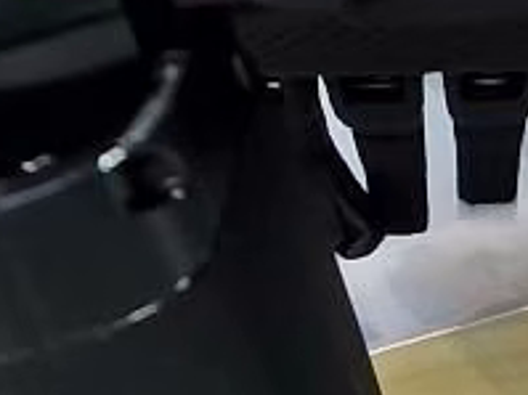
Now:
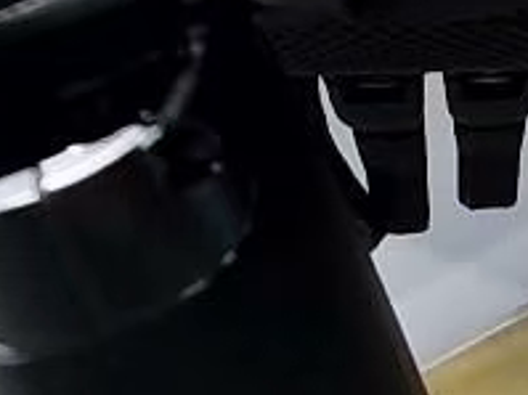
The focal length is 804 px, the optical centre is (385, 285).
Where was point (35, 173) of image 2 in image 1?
moved
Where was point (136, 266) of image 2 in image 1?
on the gripper
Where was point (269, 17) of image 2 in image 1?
on the gripper
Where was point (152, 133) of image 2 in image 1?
moved
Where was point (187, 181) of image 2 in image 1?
on the gripper
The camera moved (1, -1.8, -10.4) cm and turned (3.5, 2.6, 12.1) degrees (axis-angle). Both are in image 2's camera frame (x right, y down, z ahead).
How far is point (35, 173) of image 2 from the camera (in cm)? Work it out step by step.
Match in image 1: it moved, so can't triangulate
Depth by eye ≈ 5.2 cm
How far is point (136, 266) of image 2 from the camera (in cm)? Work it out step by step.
Match in image 1: it moves with the camera, so can't triangulate
Depth by eye ≈ 5.4 cm
